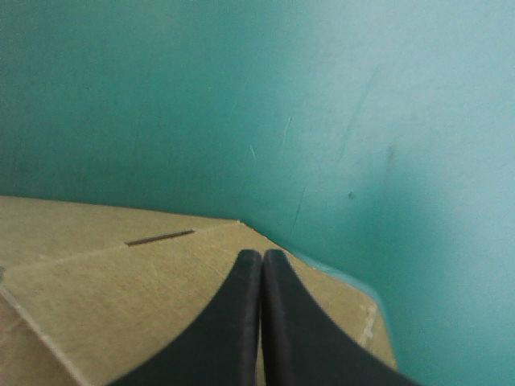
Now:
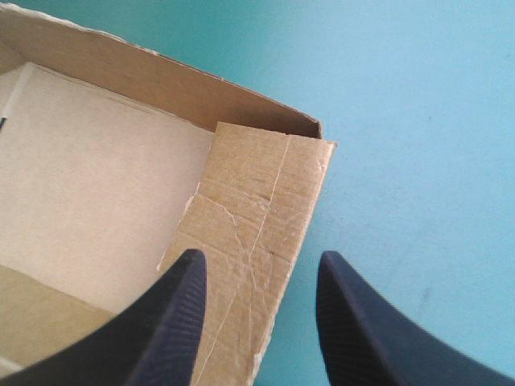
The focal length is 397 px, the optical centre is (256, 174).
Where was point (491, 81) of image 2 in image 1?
out of view
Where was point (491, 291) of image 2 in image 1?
[470, 129]
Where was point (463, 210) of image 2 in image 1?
[416, 40]
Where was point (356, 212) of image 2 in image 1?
[290, 85]
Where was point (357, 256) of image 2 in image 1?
[303, 134]
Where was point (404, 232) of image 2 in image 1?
[350, 90]
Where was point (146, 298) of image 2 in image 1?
on the gripper
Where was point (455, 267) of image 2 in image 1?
[419, 112]
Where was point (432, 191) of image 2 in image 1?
[374, 30]
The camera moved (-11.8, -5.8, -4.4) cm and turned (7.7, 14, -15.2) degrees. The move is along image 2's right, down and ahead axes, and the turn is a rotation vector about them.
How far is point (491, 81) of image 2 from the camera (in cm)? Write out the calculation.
Match in image 1: out of view, so can't triangulate
Depth by eye: about 34.2 cm
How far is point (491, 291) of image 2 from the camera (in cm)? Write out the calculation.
Match in image 1: (470, 129)
Lens distortion: small
Without the rotation = (470, 129) rotated by (-7.7, -14, 15.2) degrees = (356, 224)
Parallax in x = 356 - 491 = -135 px
Pixels from centre = 356 - 256 = 100 px
Depth = (focal length * move right - pixels from centre * move ahead) / parallax = (397 * (-11.8) - 100 * (-4.4)) / (-135) = (-4684.6 - (-440)) / (-135) = -4244.6 / (-135) = 31.4 cm
